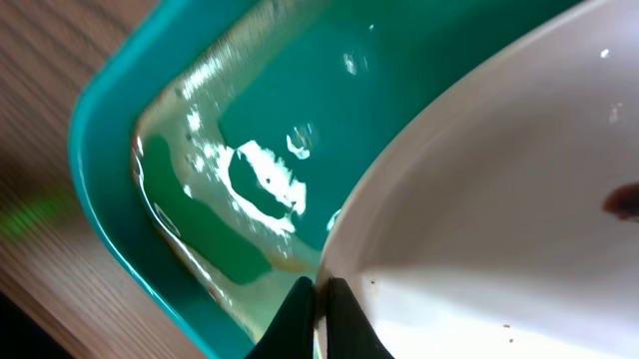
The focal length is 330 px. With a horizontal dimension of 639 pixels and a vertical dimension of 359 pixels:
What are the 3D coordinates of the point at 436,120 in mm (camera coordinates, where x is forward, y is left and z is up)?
(83, -30, 16)

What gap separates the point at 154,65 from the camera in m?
0.09

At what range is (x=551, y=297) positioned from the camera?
0.313 ft

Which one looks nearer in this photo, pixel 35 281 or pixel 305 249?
pixel 305 249

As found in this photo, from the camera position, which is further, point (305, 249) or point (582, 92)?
point (305, 249)

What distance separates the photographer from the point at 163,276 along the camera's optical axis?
0.405 ft

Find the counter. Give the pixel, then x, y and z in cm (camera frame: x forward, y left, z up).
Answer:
[40, 100], at (11.7, 10.2, 2.9)

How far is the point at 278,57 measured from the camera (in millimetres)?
86

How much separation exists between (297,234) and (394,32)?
0.222ft

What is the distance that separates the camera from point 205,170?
4.23 inches

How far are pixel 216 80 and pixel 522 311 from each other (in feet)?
0.38

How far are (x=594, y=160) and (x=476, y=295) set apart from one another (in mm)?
50

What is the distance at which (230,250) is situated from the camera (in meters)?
0.12

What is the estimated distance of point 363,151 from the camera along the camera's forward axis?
9.1 centimetres

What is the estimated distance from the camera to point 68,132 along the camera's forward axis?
0.395 feet

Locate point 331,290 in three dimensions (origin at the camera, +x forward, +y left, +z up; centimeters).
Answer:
(8.4, -0.3, -2.9)

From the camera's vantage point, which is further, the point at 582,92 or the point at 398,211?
the point at 398,211

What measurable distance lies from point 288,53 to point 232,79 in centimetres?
1.8

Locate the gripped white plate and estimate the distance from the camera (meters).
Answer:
(499,199), 0.087 meters

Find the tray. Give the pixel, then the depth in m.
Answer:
(110,209), 0.113 m
